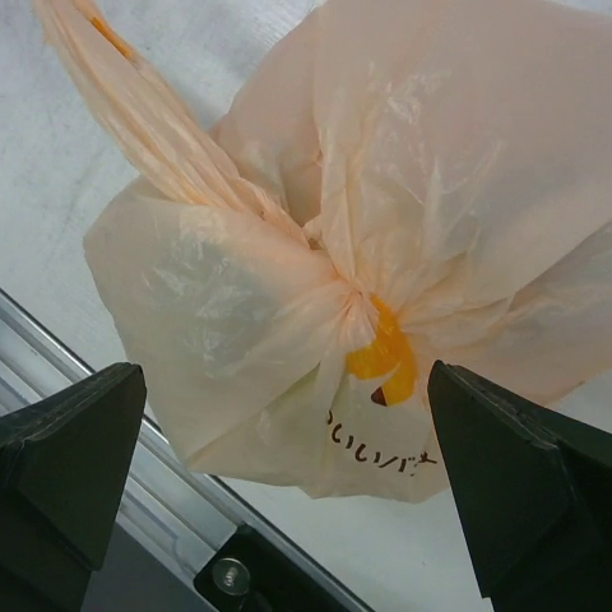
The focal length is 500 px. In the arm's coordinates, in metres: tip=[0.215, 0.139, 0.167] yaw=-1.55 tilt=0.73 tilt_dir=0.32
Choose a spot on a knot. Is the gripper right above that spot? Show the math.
Knot: pixel (356, 313)
Where the gripper would land: (303, 338)
Error right in the image ≈ 0.018 m
Error up in the image ≈ 0.010 m
Image right, in the arm's axes = (cos(yaw), sin(yaw)) = (cos(-1.55), sin(-1.55)) = (0.021, -1.000)
Image up, in the arm's axes = (-sin(yaw), cos(yaw)) = (1.000, 0.021)
Move = error right · image right + error up · image up = 0.018 · (0.021, -1.000) + 0.010 · (1.000, 0.021) = (0.010, -0.018) m
Goal = tip + move = (0.215, 0.139) + (0.010, -0.018) = (0.225, 0.121) m
Distance to move = √(0.010² + (-0.018)²) = 0.021 m
Lined up (within 0.02 m)? 0.021 ≥ 0.02, so no
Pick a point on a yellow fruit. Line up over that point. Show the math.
Yellow fruit: pixel (385, 364)
Where the gripper would land: (303, 338)
Error right in the image ≈ 0.030 m
Error up in the image ≈ -0.009 m
Image right, in the arm's axes = (cos(yaw), sin(yaw)) = (cos(-1.55), sin(-1.55)) = (0.021, -1.000)
Image up, in the arm's axes = (-sin(yaw), cos(yaw)) = (1.000, 0.021)
Move = error right · image right + error up · image up = 0.030 · (0.021, -1.000) + (-0.009) · (1.000, 0.021) = (-0.008, -0.030) m
Goal = tip + move = (0.215, 0.139) + (-0.008, -0.030) = (0.207, 0.109) m
Distance to move = √((-0.008)² + (-0.030)²) = 0.031 m
Already lined up (within 0.02 m)? 0.031 ≥ 0.02, so no
